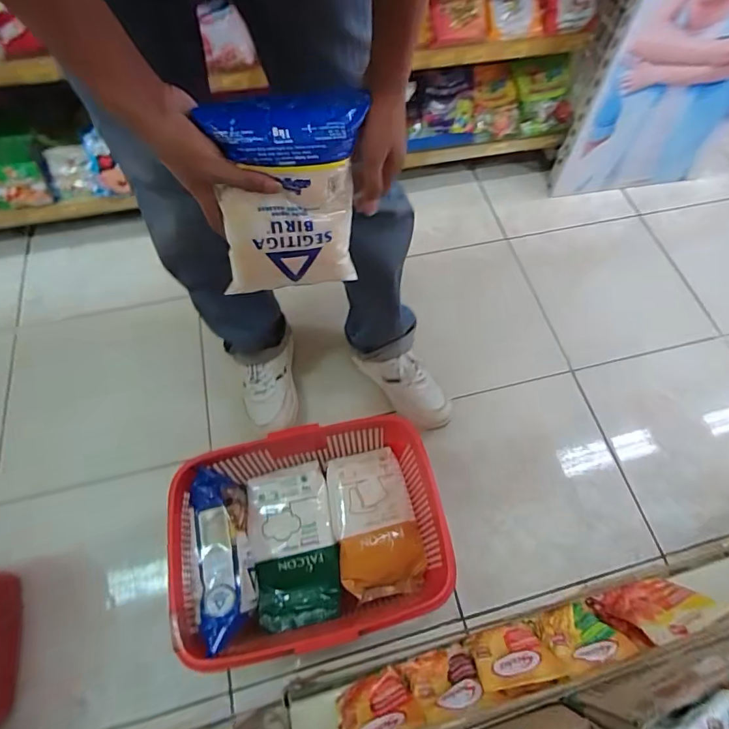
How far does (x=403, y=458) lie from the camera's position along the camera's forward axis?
2.620ft

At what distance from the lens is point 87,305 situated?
115.1 cm

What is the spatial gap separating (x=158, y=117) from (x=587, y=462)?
0.917 metres

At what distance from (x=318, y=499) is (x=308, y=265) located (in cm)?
40.9

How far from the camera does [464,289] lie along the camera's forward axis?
1.109 m

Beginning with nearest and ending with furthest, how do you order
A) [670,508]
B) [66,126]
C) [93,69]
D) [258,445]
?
[93,69]
[258,445]
[670,508]
[66,126]

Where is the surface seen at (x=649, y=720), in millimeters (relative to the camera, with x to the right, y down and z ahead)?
(185, 231, 287)

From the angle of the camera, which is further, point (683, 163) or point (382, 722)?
point (683, 163)

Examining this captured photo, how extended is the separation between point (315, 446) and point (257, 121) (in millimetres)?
520

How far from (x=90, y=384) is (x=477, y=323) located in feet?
3.149

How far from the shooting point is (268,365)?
2.912ft

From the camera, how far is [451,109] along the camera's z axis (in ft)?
3.471

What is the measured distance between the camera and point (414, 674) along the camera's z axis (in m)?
0.596

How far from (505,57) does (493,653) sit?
1165 mm

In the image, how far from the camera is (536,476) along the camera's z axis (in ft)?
2.999

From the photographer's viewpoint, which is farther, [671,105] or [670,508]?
[671,105]

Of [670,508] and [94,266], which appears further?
[94,266]

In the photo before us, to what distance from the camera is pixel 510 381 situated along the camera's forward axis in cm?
102.8

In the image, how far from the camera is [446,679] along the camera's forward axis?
578 millimetres

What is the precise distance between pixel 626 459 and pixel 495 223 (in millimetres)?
661

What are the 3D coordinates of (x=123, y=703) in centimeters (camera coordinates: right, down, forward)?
(-37.1, 52.4, 72.6)

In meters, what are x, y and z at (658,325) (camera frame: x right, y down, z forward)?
(0.710, -0.095, 1.039)

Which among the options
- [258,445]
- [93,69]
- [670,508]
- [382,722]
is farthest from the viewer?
[670,508]
